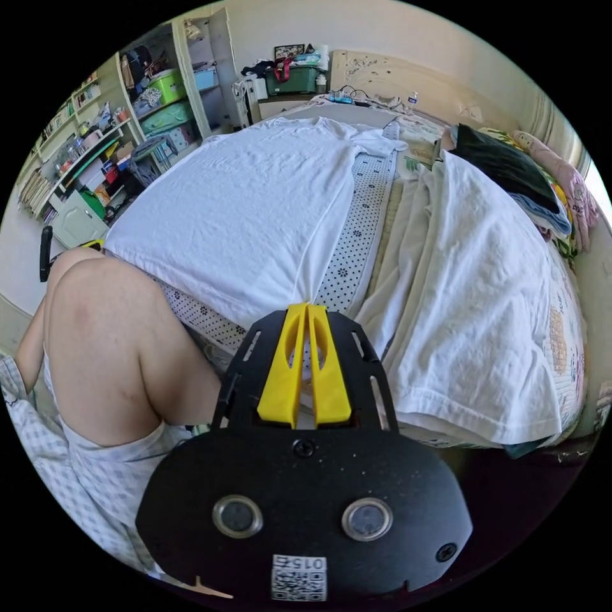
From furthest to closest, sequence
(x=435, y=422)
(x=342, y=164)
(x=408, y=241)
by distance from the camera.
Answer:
(x=342, y=164), (x=408, y=241), (x=435, y=422)

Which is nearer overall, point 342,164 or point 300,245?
point 300,245

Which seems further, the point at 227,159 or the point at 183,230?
the point at 227,159

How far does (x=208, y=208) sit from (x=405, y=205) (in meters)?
0.486

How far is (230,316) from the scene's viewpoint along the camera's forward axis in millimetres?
293

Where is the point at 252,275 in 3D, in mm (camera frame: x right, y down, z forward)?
(-97, -64, 305)

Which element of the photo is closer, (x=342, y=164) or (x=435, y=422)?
(x=435, y=422)

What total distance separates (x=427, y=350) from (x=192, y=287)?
0.405 metres

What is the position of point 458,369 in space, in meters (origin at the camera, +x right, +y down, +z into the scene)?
(0.219, 0.083, 0.203)

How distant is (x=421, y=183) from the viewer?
329mm

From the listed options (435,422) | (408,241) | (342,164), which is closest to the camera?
(435,422)

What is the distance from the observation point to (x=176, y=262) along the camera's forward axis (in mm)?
322

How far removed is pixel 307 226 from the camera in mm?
338

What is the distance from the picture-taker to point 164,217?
0.382 metres

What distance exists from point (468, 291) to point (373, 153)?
0.592 meters

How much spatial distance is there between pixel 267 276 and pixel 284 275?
2.9 cm

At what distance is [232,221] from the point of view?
13.83 inches

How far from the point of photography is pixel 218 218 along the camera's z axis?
35.8 cm

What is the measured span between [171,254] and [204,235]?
0.090 metres

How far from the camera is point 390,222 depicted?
0.356 meters

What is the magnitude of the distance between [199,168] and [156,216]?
0.878ft

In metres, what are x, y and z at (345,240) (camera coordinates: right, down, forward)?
(0.074, -0.142, 0.336)

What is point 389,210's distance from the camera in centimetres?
36.9
